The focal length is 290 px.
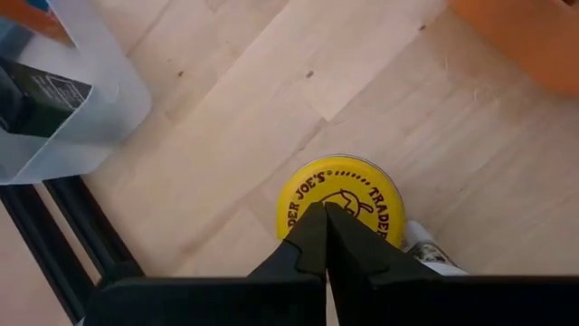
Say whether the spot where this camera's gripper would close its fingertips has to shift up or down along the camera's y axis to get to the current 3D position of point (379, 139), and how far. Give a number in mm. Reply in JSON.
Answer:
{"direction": "up", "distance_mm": 38}

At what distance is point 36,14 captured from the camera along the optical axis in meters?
0.26

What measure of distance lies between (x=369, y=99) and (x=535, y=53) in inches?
3.80

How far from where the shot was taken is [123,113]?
24.2 cm

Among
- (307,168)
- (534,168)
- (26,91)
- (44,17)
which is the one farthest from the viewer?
(44,17)

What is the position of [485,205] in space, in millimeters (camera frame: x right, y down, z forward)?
(126, 26, 189)

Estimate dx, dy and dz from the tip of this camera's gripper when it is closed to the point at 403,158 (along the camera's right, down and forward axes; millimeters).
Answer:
(68, -25, 95)

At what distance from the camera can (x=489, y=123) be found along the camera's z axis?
190 mm

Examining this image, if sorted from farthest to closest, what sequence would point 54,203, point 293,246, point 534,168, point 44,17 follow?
1. point 54,203
2. point 44,17
3. point 534,168
4. point 293,246

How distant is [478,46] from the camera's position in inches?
7.62

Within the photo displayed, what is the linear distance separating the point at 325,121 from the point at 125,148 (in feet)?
0.62

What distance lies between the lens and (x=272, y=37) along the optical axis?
235mm

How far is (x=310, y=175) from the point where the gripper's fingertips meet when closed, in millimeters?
16

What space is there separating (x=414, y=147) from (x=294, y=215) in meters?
0.13

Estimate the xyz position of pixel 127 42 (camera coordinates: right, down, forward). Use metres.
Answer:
(-0.157, -0.118, 0.278)

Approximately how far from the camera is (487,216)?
189 millimetres

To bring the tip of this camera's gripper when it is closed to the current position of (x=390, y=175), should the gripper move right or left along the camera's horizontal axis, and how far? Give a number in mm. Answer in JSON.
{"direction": "right", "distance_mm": 59}

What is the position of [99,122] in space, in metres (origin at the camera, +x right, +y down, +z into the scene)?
(-0.153, -0.034, 0.230)

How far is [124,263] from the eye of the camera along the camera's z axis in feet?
0.84

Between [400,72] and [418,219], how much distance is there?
0.10 m

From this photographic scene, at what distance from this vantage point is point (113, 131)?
0.25 meters

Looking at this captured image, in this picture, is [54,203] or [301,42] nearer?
[301,42]

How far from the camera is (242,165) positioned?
0.787 ft

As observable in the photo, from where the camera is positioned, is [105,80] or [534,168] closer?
[534,168]

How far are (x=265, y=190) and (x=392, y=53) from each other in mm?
138

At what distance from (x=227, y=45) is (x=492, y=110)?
20.5cm

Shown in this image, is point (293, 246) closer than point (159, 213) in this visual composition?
Yes
